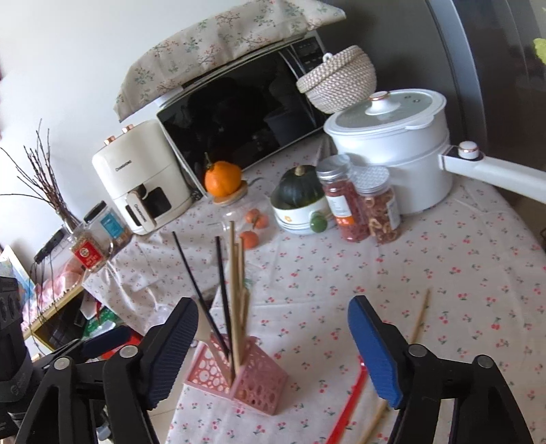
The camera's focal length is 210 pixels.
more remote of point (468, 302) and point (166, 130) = point (166, 130)
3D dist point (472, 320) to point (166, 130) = 26.8 in
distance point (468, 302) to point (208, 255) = 26.0 in
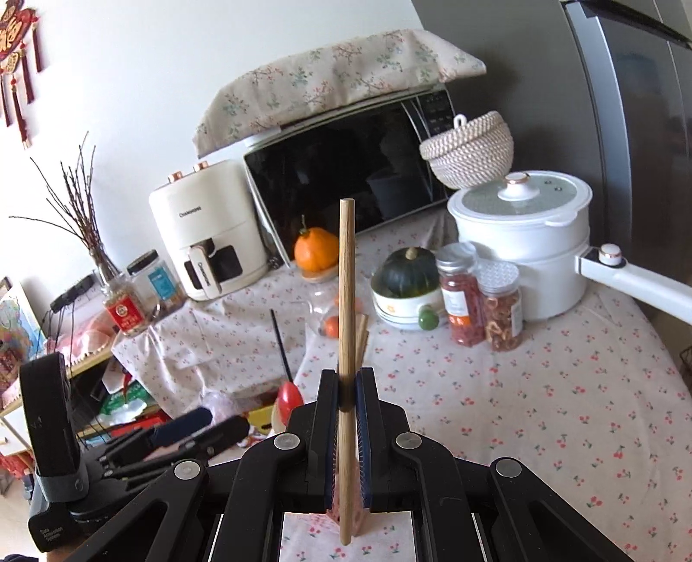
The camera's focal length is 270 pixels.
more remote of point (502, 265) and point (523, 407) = point (502, 265)
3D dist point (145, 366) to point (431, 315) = 28.0 in
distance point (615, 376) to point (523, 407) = 5.6 in
